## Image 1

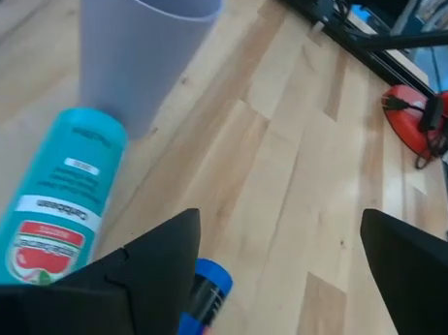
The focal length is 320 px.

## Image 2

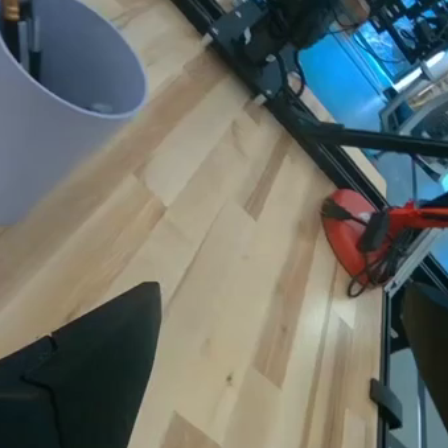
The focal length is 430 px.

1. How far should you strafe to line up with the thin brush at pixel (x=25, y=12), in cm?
left 11.7 cm
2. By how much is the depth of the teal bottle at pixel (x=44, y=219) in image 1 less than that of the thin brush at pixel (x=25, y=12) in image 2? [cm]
4.2 cm
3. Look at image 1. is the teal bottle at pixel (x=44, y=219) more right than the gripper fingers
no
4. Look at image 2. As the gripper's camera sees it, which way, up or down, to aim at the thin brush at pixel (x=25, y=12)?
up
